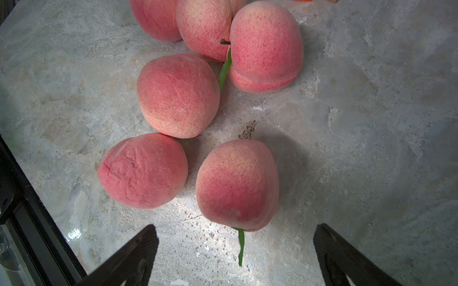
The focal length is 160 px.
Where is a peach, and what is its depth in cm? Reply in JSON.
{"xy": [177, 82], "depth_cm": 13.1}
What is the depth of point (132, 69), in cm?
24.4
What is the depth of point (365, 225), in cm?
15.1
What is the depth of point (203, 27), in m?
0.157
